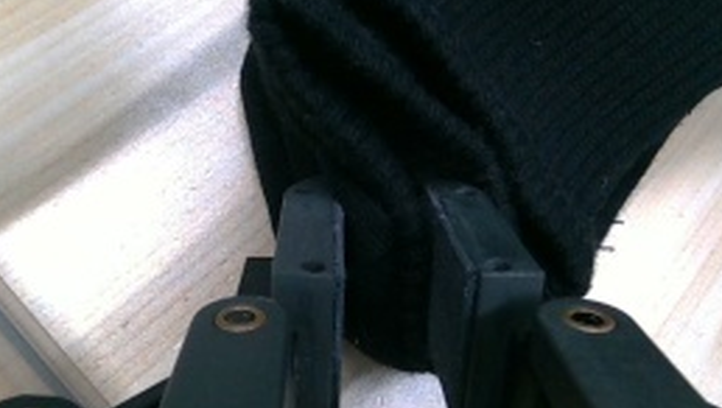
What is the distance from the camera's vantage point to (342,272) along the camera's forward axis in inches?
2.98

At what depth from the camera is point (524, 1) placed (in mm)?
106

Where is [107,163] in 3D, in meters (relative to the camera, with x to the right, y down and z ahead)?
(-0.048, -0.008, 0.112)

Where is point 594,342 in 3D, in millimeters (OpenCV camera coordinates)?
(25, 15, 66)

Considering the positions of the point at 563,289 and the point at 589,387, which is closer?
the point at 589,387

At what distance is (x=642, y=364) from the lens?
0.06 meters

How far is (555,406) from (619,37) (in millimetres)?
74

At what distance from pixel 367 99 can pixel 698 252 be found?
97 mm

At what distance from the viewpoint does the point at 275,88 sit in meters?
0.09

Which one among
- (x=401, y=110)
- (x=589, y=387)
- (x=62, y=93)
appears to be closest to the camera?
(x=589, y=387)

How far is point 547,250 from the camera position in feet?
0.32

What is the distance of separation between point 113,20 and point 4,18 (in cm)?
2.0

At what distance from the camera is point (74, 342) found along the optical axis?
0.10 metres

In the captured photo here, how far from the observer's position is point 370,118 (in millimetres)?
91

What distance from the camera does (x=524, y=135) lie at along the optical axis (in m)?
0.10

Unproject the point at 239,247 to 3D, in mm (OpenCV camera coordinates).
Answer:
(-23, 8, 114)

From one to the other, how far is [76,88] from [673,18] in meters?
0.11

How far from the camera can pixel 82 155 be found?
0.11m

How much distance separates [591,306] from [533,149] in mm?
33

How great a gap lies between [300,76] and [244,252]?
0.04 m

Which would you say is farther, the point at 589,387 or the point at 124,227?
the point at 124,227

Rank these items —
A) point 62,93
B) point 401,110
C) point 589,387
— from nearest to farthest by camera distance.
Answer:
1. point 589,387
2. point 401,110
3. point 62,93
